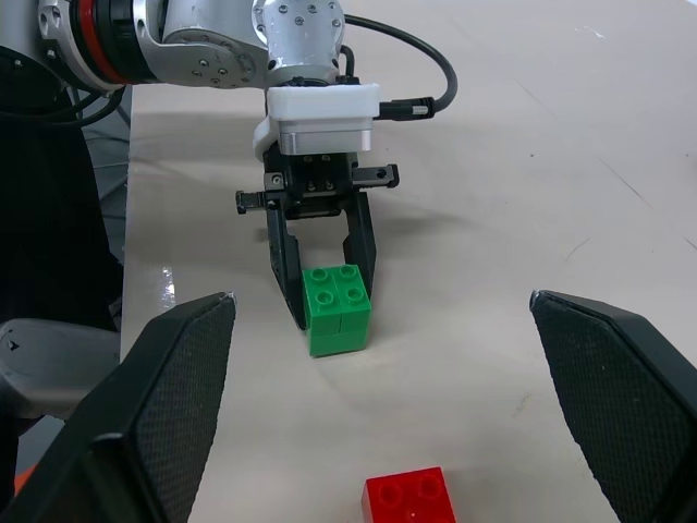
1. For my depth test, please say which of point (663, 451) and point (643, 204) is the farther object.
Depth comparison of point (663, 451) and point (643, 204): the farther is point (643, 204).
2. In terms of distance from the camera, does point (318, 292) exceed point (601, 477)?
Yes.
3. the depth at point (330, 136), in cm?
The range from the camera to point (330, 136) is 19.8 centimetres.
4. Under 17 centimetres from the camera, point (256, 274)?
No.
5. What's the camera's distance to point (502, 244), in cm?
The z-distance from the camera to point (502, 244) is 29.0 centimetres.
